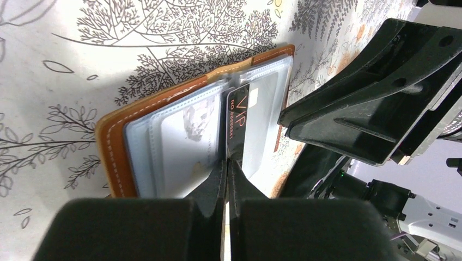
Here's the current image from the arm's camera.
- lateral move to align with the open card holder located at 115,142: 46 millimetres to the left.
